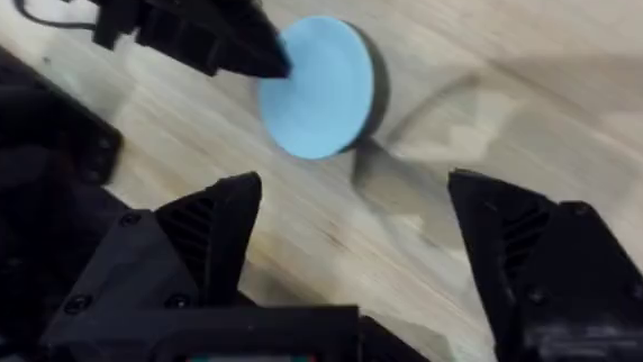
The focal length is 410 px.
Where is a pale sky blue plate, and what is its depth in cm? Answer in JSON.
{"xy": [316, 103], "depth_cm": 34.8}
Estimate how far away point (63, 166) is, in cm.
44.0
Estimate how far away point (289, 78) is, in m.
0.349
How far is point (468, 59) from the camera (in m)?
0.311
